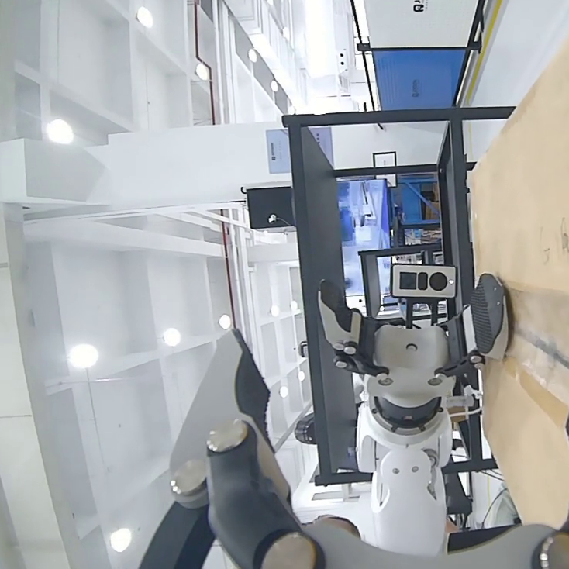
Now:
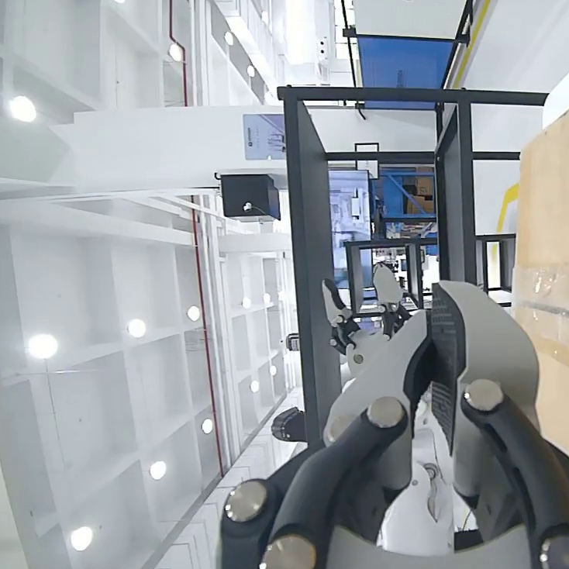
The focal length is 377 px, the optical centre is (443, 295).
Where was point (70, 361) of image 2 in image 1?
[110, 370]
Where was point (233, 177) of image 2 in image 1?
[258, 190]
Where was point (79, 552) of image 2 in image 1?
[118, 553]
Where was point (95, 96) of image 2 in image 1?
[128, 117]
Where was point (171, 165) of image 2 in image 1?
[200, 181]
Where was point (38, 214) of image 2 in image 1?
[78, 230]
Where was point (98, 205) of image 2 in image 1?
[134, 221]
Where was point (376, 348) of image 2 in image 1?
hidden
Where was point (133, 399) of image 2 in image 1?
[169, 404]
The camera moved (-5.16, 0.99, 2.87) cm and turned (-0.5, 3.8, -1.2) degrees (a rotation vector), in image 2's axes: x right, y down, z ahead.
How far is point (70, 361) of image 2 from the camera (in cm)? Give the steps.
In image 1: (110, 370)
Lens distortion: too large to triangulate
Depth ≈ 313.8 cm
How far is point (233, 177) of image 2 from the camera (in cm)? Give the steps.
In image 1: (258, 190)
Lens distortion: small
Corrected for the turn = (258, 190) rotated by (0.5, -3.8, 1.2) degrees = (228, 178)
Shift in x = 228 - 233 = -5 px, too small to triangulate
Depth ≈ 314.8 cm
